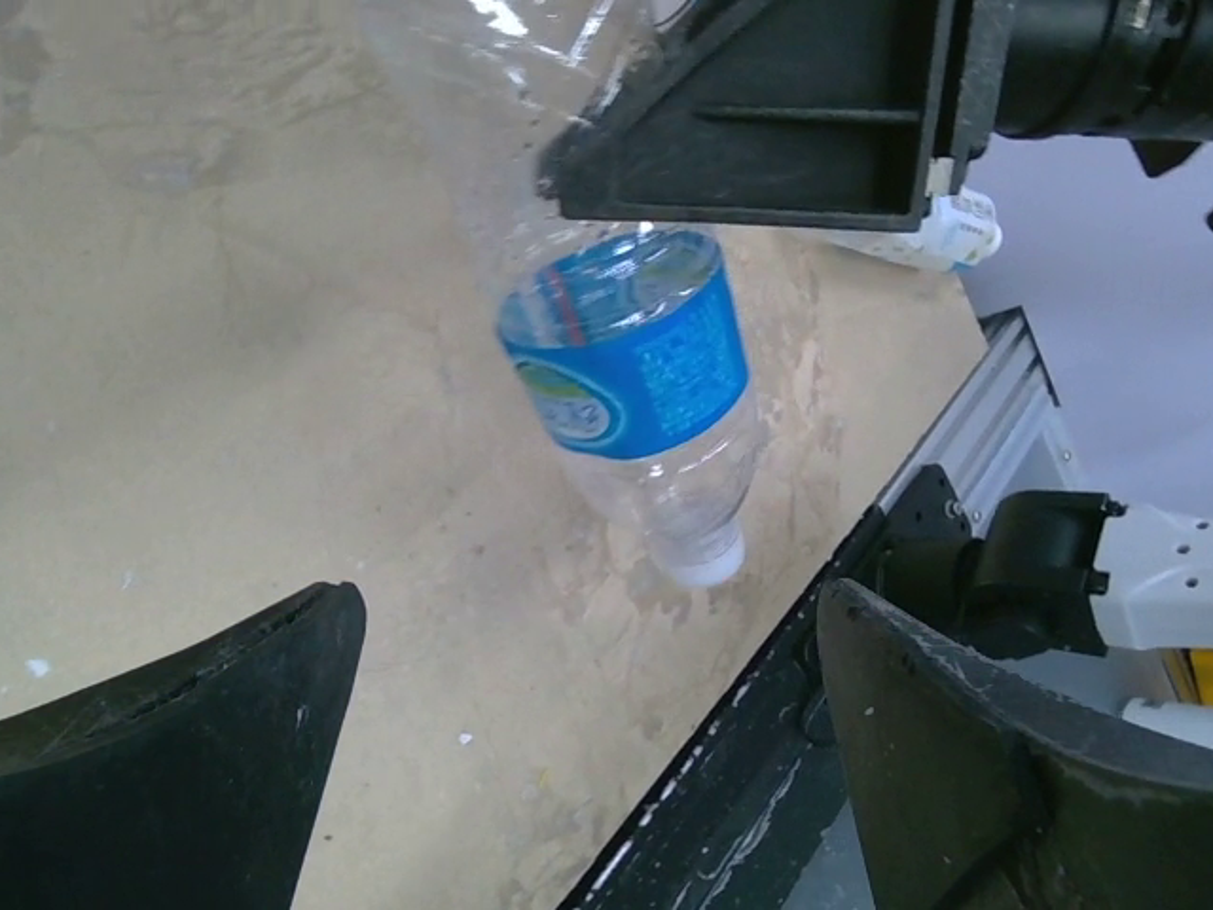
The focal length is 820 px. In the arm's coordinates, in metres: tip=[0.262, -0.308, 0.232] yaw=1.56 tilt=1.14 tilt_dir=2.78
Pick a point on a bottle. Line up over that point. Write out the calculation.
Bottle: pixel (618, 323)
Going straight down, the gripper lands at: (270, 602)
Gap right in the image ~ 0.028 m
Gap up in the image ~ 0.066 m
Image right, in the arm's axes = (cos(yaw), sin(yaw)) = (cos(1.56), sin(1.56)) = (0.011, 1.000)
Image up, in the arm's axes = (-sin(yaw), cos(yaw)) = (-1.000, 0.011)
Move = gap right * image right + gap up * image up = 0.028 * (0.011, 1.000) + 0.066 * (-1.000, 0.011) = (-0.066, 0.029) m
Goal = tip + move = (0.262, -0.308) + (-0.066, 0.029) = (0.196, -0.279) m
Length of the move = sqrt((-0.066)**2 + 0.029**2) = 0.072 m
Lined up already (within 0.02 m)? 0.072 >= 0.02, so no
